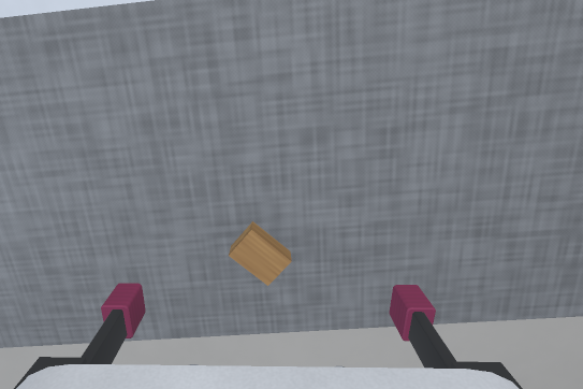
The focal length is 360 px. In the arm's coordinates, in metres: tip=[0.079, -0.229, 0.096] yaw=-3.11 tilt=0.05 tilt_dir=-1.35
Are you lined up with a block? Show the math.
Block: pixel (260, 254)
Spot straight below the gripper: (267, 208)
Gap right in the picture ≈ -0.006 m
Gap up in the picture ≈ -0.030 m
Picture right, in the arm's axes = (cos(yaw), sin(yaw)) = (cos(-3.11), sin(-3.11)) = (-1.000, -0.032)
Picture up, in the arm's axes = (-sin(yaw), cos(yaw)) = (0.032, -1.000)
Move = gap right × picture right + gap up × picture up = -0.006 × (-1.000, -0.032) + (-0.030) × (0.032, -1.000) = (0.005, 0.030) m
Goal = tip + move = (0.079, -0.229) + (0.005, 0.030) = (0.084, -0.199) m
Length of the move = √(0.005² + 0.030²) = 0.030 m
Lined up (within 0.02 m)? 0.030 ≥ 0.02, so no
